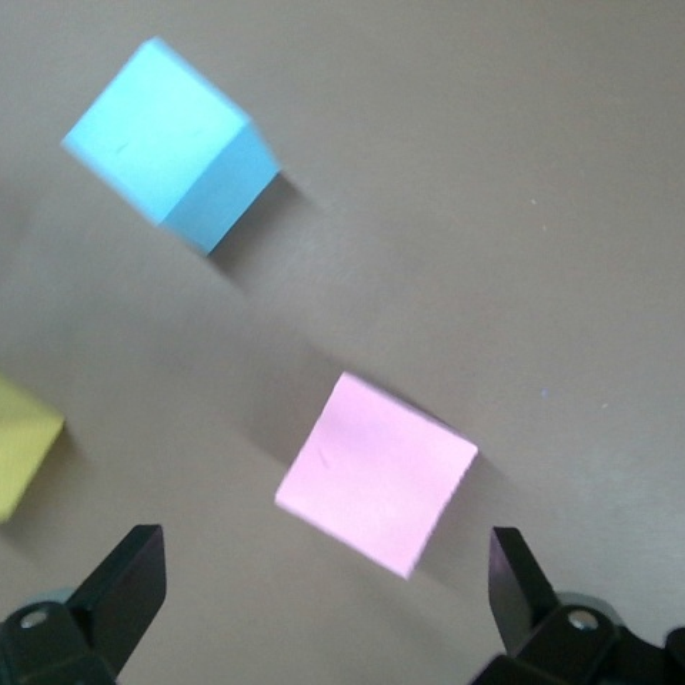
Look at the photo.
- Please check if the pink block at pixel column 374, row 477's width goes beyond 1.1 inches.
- yep
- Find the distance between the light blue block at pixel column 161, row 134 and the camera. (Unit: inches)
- 9.4 inches
